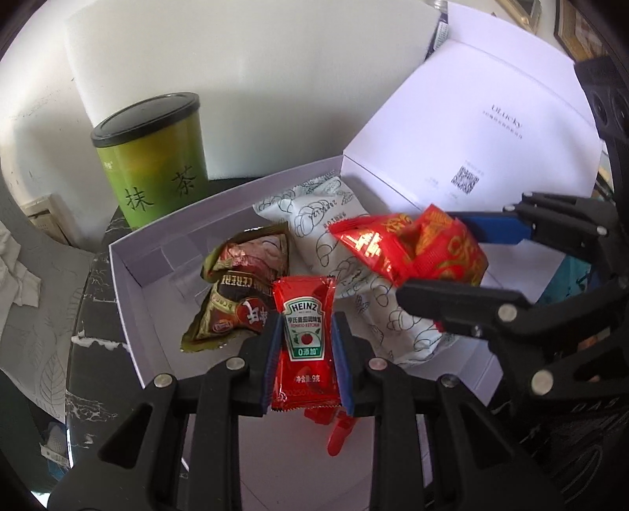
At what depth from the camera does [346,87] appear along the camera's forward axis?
195mm

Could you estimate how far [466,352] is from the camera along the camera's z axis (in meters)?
0.160

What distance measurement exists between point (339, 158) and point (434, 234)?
0.156 m

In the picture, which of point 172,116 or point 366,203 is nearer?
point 172,116

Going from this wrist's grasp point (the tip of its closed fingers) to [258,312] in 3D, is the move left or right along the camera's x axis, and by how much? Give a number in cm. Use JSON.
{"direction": "left", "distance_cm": 2.7}

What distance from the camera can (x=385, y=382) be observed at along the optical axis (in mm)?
67

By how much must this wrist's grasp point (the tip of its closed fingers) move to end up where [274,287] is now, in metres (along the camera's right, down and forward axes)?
(-0.018, -0.015, 0.003)

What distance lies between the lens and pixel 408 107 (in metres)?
0.192

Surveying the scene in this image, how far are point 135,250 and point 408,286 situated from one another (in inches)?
6.76

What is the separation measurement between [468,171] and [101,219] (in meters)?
0.483

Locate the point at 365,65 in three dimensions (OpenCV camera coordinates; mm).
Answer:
(56, -180, 177)

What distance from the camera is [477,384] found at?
11.7cm

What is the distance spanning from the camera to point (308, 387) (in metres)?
0.107

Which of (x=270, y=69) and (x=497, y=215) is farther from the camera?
(x=270, y=69)

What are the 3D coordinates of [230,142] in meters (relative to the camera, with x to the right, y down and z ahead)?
(-0.079, -0.112, 0.220)

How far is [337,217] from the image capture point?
0.585ft

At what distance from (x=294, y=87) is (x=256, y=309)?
0.192 metres

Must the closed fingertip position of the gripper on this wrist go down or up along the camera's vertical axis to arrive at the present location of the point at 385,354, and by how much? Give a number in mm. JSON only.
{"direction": "down", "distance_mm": 38}

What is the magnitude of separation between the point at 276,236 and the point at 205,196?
6.9 centimetres

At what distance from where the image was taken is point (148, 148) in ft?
0.373

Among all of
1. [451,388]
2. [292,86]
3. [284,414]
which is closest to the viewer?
[451,388]

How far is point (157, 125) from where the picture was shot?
4.27 inches

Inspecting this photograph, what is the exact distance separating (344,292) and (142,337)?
135 mm

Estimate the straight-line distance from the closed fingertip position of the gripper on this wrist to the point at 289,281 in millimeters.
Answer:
21

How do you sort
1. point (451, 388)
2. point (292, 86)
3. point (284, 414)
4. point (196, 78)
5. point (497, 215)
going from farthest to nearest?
point (292, 86) → point (196, 78) → point (284, 414) → point (497, 215) → point (451, 388)

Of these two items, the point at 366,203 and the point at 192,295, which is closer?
the point at 192,295

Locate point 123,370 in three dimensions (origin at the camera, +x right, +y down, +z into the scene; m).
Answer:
(-0.140, 0.090, 0.127)
